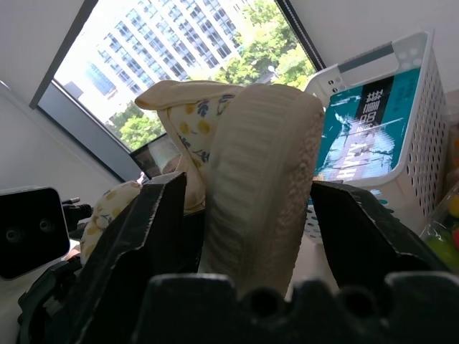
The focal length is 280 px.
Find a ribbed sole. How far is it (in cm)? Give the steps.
Pixel: (265, 146)
Edges: (208, 180), (307, 198)
Size in pixels = sqrt((307 - 208)^2 + (198 - 180)^2) = 101 px
True size: about 3.3 cm
Distance from the camera = focal length * true size / size in pixels = 280 * 3.3 / 101 = 9.1 cm
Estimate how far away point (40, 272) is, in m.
0.162
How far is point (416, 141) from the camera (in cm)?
31.0
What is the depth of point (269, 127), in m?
0.084
